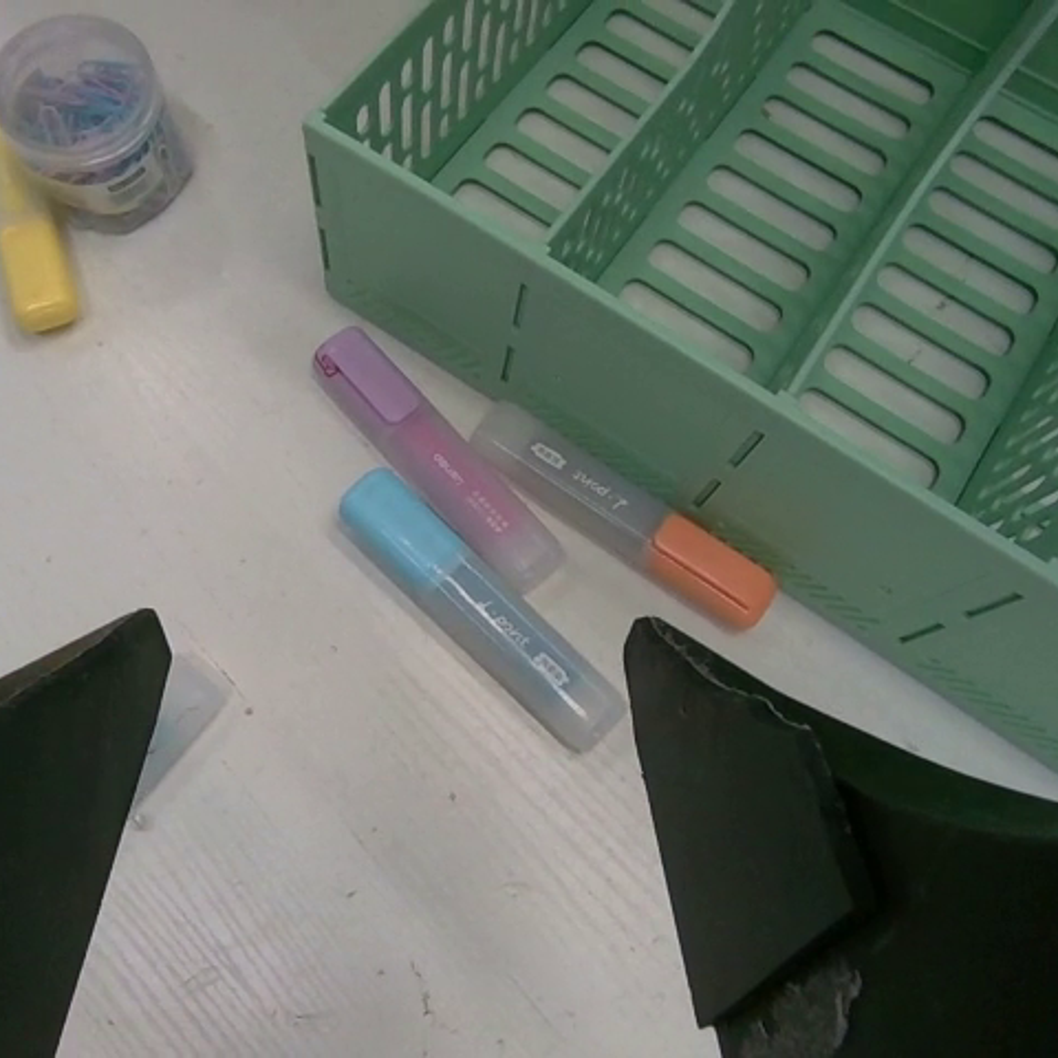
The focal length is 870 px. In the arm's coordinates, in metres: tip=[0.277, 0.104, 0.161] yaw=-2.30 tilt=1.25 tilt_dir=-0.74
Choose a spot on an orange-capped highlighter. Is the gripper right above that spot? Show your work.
Orange-capped highlighter: pixel (534, 457)
Going straight down, the gripper lands at: (390, 747)
Gap right in the image ~ 0.047 m
Gap up in the image ~ 0.099 m
Image right, in the arm's axes = (cos(yaw), sin(yaw)) = (cos(-2.30), sin(-2.30)) = (-0.666, -0.746)
Image up, in the arm's axes = (-sin(yaw), cos(yaw)) = (0.746, -0.666)
Move = gap right * image right + gap up * image up = 0.047 * (-0.666, -0.746) + 0.099 * (0.746, -0.666) = (0.043, -0.101) m
Goal = tip + move = (0.277, 0.104) + (0.043, -0.101) = (0.320, 0.003) m
Distance to move = sqrt(0.043**2 + (-0.101)**2) = 0.110 m
Lined up (within 0.02 m)? 0.110 >= 0.02, so no
